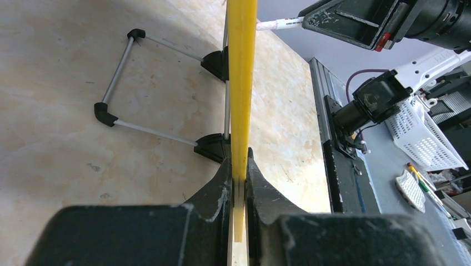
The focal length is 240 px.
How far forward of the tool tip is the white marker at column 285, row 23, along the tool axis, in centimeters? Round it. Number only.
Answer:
17
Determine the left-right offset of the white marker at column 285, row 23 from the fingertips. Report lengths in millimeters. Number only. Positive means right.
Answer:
+48
